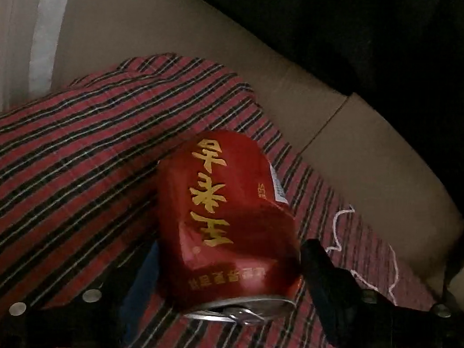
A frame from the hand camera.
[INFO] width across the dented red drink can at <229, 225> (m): 0.066
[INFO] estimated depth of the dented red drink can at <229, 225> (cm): 11.6
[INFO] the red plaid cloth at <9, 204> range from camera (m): 0.107
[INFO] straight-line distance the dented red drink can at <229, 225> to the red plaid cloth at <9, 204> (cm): 11.6
